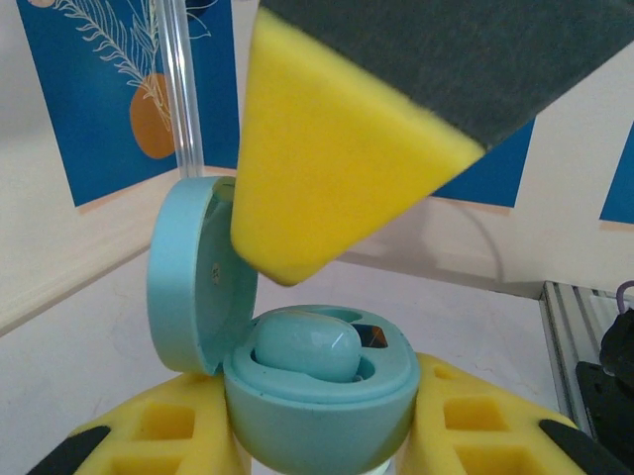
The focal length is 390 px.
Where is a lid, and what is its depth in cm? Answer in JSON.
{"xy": [183, 316], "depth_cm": 6.1}
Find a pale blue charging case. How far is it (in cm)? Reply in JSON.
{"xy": [300, 423], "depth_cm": 6.1}
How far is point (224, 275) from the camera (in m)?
0.079
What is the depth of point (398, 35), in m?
0.049
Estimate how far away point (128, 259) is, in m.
0.747
